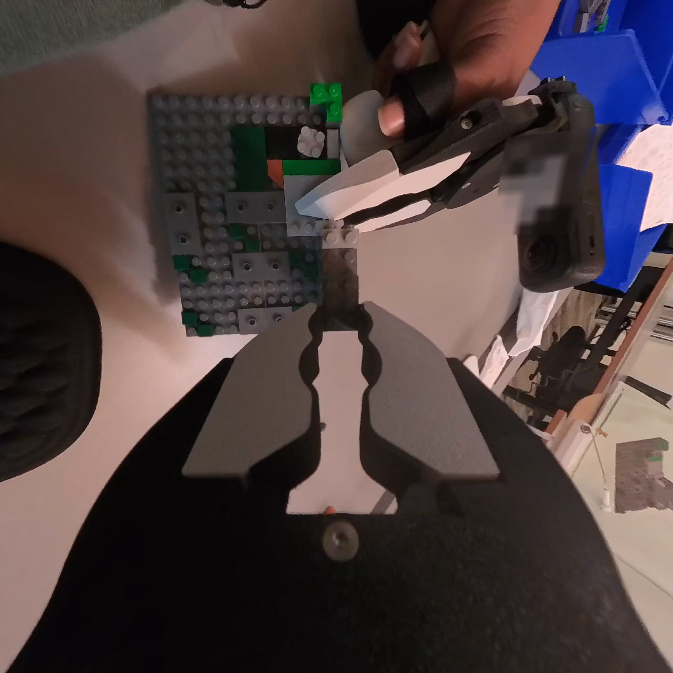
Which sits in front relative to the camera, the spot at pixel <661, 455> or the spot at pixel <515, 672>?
the spot at pixel <515, 672>

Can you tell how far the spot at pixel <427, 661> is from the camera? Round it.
about 4 centimetres

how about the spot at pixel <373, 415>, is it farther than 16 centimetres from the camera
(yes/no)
no

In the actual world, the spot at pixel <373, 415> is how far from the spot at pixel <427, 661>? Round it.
about 4 centimetres

